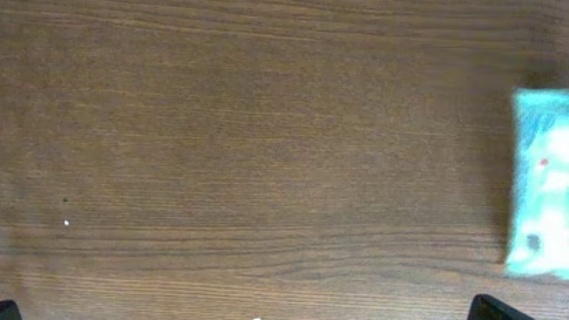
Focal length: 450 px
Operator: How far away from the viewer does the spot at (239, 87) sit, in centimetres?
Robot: 31.6
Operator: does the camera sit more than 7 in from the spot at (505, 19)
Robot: Yes.
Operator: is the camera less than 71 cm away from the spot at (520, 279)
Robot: Yes.
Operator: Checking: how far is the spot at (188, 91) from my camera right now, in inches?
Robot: 12.3
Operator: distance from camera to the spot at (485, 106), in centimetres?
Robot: 33.3
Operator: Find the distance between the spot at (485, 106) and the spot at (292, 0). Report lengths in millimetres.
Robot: 159
